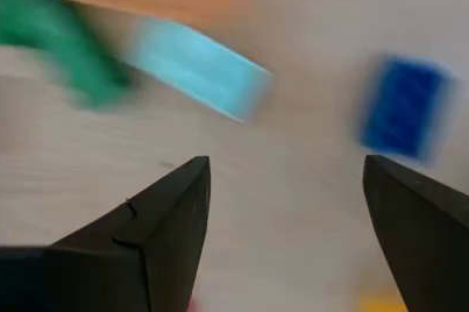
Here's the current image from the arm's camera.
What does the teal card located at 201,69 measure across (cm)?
3.3 centimetres
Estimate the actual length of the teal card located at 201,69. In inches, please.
3.3 inches
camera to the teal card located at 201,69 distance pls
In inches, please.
8.0 inches
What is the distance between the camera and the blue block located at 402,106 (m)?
0.198 metres
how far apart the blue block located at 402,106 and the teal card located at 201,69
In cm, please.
10.9 centimetres
